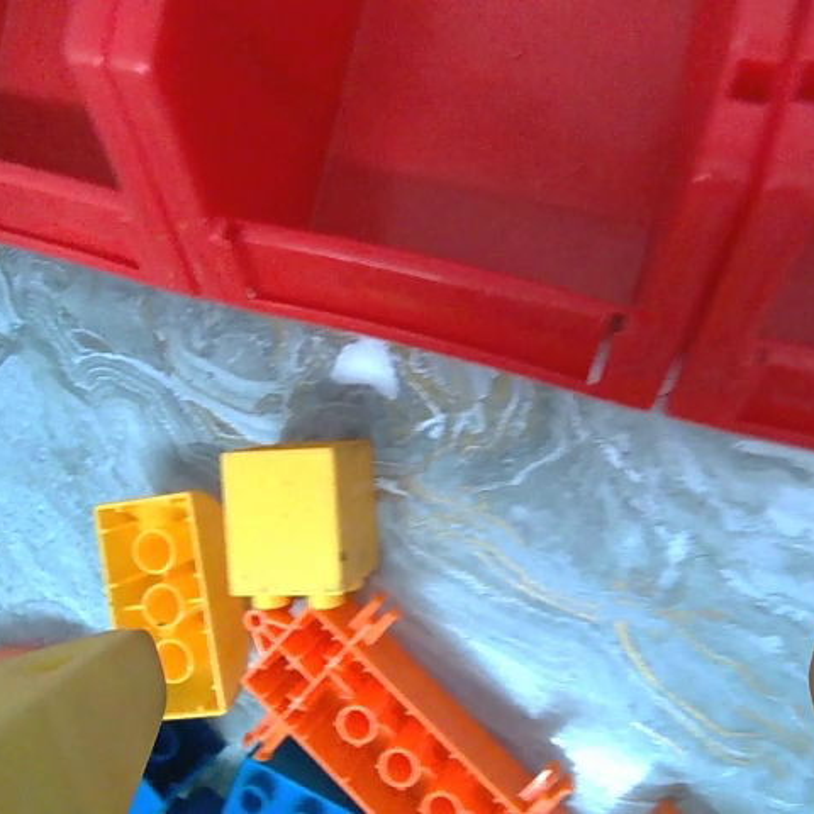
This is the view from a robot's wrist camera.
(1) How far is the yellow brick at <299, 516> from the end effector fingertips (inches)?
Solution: 3.6 in
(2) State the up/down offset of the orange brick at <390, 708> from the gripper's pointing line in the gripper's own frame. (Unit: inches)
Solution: 3.1 in down
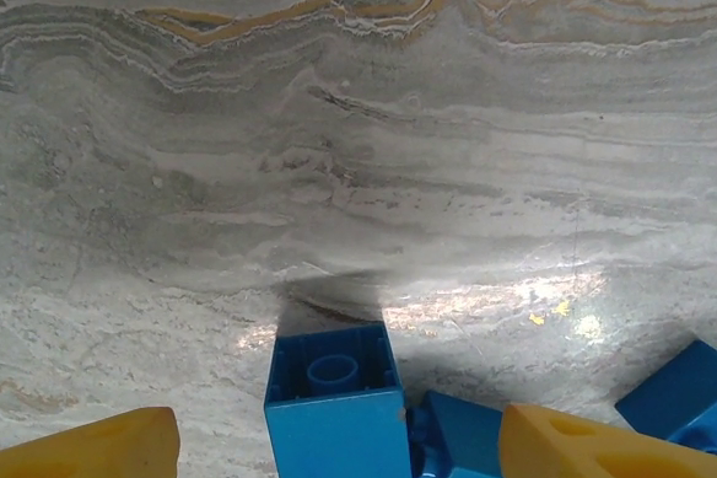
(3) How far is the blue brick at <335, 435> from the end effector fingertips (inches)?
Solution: 0.7 in
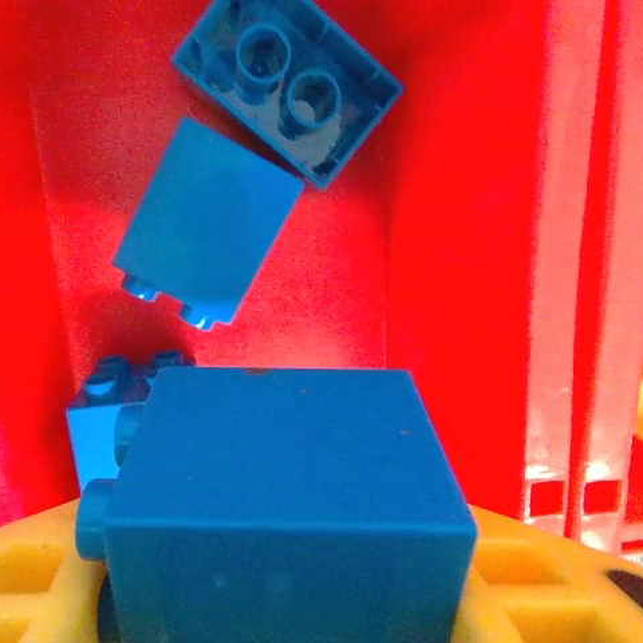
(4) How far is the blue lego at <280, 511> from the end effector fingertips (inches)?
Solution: 1.6 in
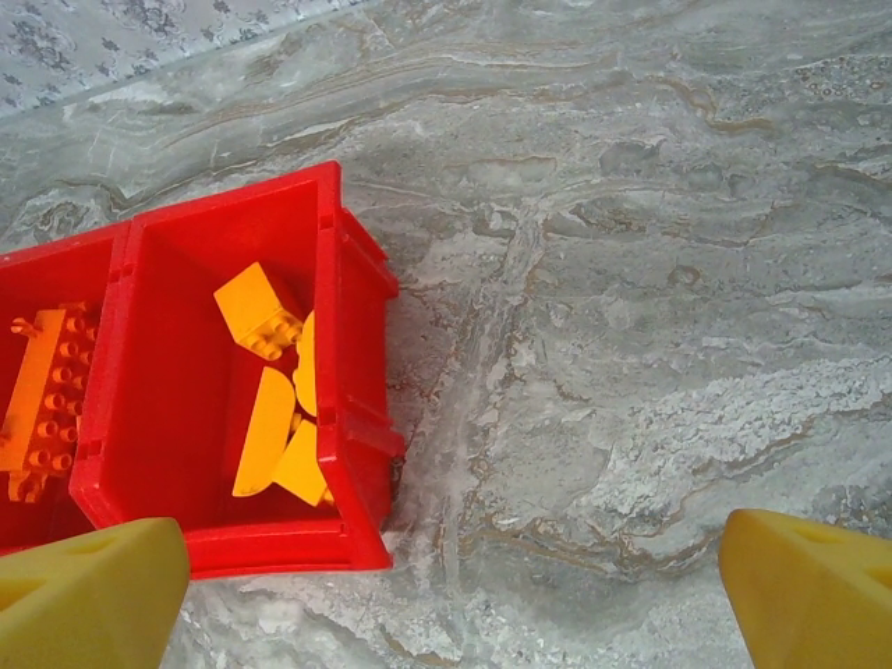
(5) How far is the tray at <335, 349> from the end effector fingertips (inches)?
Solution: 5.4 in
